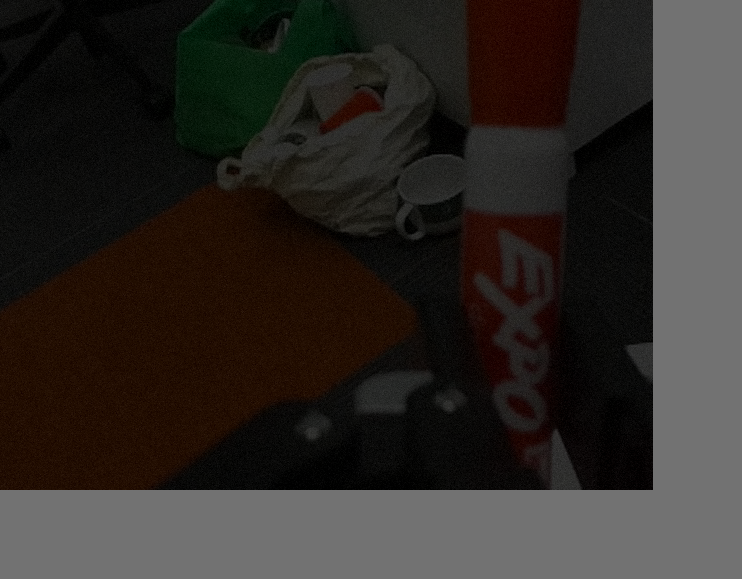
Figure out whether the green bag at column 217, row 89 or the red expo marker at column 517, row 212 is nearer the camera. The red expo marker.
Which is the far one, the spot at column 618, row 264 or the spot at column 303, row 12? The spot at column 303, row 12.
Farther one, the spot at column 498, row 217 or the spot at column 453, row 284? The spot at column 453, row 284.
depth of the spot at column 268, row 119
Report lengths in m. 1.63m.
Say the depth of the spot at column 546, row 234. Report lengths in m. 0.15m.
